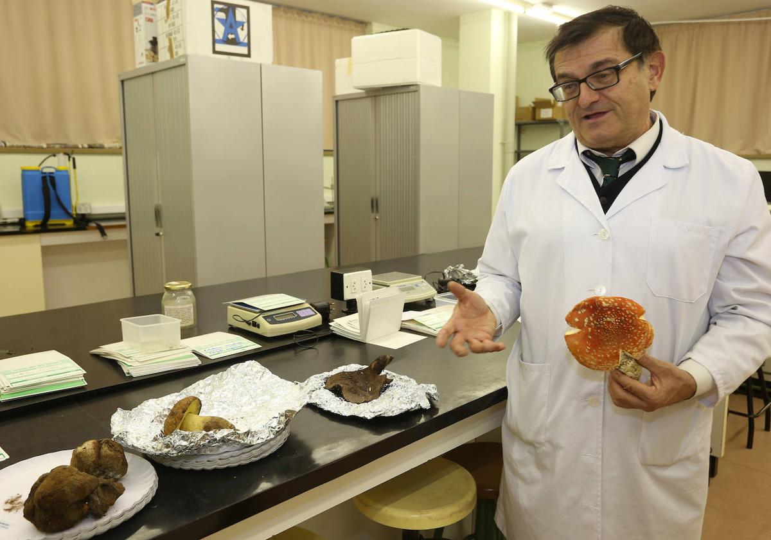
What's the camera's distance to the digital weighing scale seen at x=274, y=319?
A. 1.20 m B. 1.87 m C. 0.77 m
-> B.
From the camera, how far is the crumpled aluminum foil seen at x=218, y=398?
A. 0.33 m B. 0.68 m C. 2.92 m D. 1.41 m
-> D.
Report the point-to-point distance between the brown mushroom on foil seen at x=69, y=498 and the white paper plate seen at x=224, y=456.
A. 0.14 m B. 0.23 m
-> B.
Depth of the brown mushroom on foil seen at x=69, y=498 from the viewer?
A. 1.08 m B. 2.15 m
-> A.
